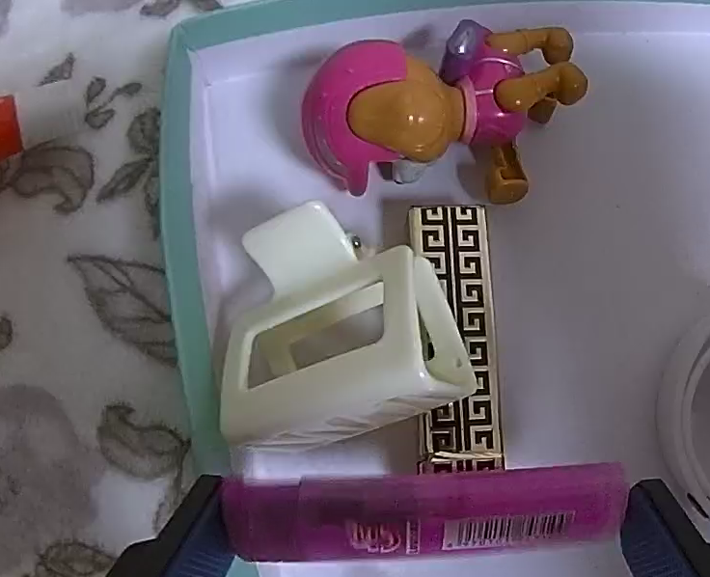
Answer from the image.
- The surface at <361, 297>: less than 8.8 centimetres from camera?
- No
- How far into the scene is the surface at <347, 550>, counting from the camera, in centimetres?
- 10.0 centimetres
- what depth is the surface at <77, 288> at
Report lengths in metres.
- 0.166 metres
